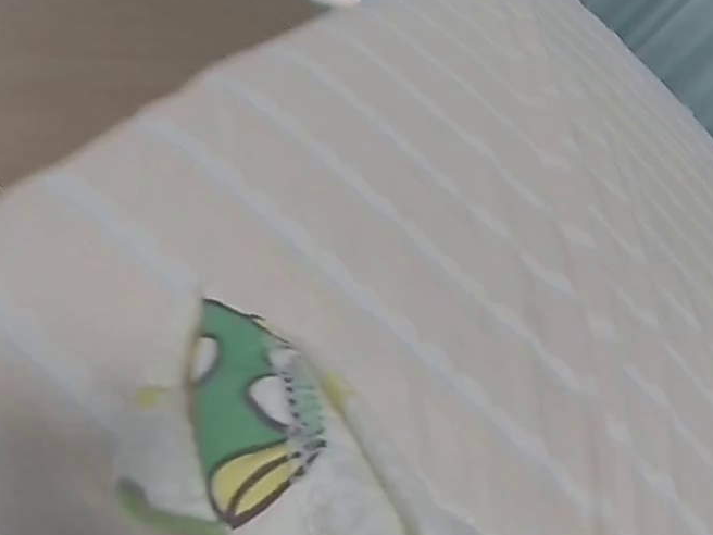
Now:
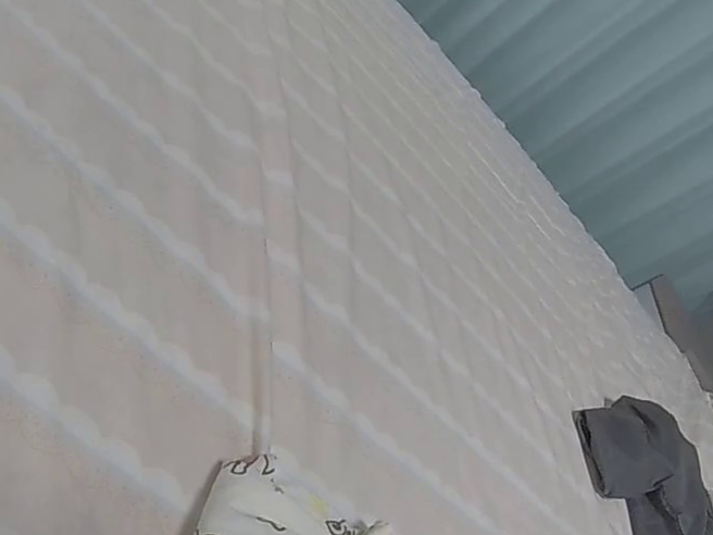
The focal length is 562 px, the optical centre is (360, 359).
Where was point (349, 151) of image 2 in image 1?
[650, 272]
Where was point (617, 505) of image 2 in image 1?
out of view
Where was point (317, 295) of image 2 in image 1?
[646, 467]
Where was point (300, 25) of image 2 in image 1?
[578, 118]
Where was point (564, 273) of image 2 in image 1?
out of view
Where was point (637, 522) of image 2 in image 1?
out of view
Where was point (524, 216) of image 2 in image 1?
out of view
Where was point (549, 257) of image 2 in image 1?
out of view
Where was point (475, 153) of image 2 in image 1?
out of view
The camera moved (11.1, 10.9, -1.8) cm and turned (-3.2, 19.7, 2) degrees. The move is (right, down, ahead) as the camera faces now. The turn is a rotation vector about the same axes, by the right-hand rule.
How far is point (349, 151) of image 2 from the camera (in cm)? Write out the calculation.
In image 1: (650, 272)
Lens distortion: too large to triangulate
Depth by eye: about 62.5 cm
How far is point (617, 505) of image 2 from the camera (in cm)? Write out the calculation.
In image 1: out of view, so can't triangulate
Depth by eye: about 78.1 cm
